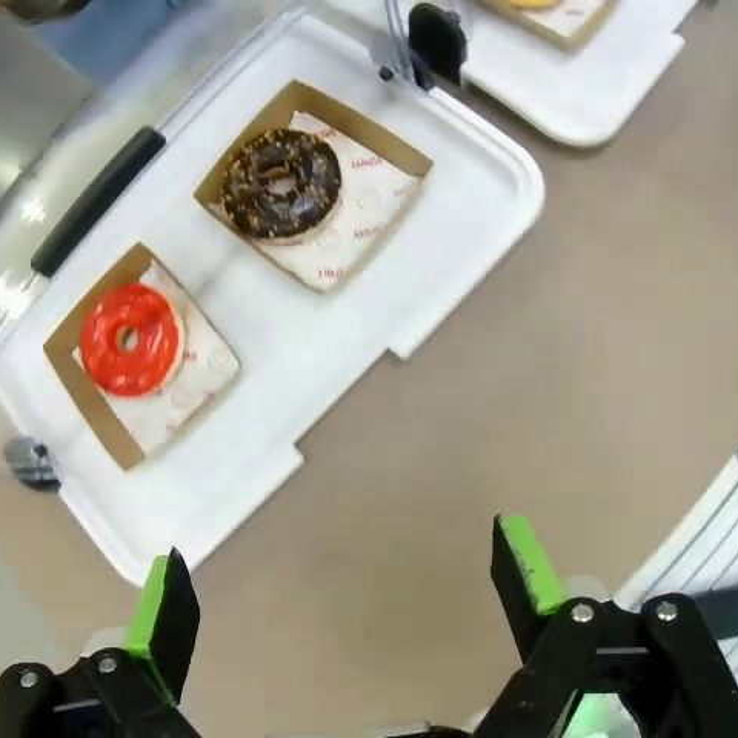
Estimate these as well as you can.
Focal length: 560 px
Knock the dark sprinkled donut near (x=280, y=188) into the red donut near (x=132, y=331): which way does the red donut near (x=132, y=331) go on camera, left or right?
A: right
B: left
B
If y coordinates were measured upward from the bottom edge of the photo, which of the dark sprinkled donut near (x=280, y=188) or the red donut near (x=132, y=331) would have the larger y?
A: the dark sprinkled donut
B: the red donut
A
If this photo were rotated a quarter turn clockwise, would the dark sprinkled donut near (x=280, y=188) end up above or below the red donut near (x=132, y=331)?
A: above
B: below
B
